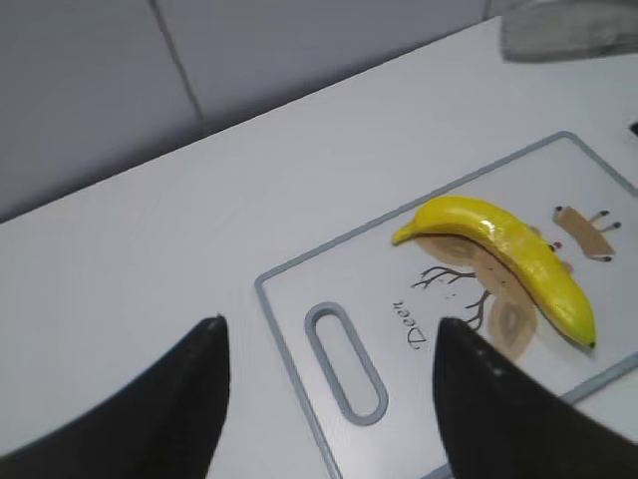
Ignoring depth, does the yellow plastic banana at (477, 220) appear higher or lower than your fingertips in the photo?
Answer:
higher
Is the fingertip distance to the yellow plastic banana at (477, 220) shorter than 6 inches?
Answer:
no
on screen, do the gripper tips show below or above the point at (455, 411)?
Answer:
above
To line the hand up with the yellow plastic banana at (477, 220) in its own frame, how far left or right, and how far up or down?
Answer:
right 5.3 inches and down 3.0 inches
